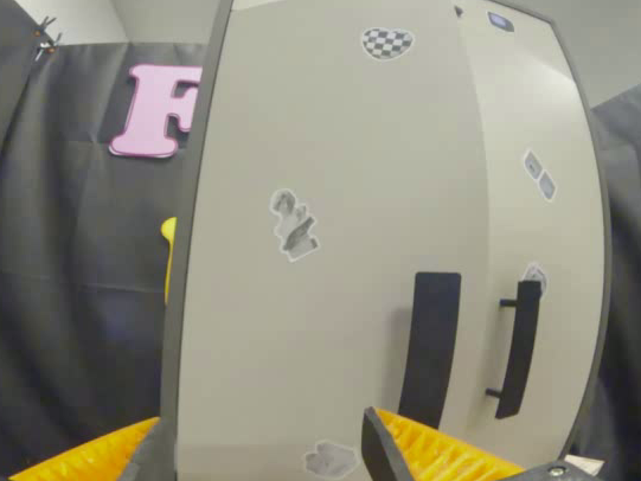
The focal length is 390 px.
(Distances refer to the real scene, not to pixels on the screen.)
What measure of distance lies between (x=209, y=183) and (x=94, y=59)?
1.037m

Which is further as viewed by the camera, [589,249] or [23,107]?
[23,107]

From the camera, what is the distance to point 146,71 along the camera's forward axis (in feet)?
3.160

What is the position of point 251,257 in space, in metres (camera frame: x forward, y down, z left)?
(0.335, 0.018, 0.061)

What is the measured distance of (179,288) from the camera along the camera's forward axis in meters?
0.337

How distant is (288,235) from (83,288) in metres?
0.739

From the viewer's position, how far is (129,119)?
0.932 meters

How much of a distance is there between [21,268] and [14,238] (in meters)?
0.095

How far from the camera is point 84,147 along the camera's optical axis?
0.873m

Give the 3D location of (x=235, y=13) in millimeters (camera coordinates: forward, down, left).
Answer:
(393, -329, 98)

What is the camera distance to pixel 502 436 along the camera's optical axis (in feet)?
1.255

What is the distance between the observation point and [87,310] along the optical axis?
31.04 inches

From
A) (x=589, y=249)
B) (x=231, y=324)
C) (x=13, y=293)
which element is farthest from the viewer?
(x=13, y=293)

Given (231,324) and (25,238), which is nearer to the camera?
(231,324)

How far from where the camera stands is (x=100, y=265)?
2.718ft

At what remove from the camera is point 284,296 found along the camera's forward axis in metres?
0.325

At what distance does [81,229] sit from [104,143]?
28.8cm

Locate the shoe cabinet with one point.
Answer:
(339, 273)
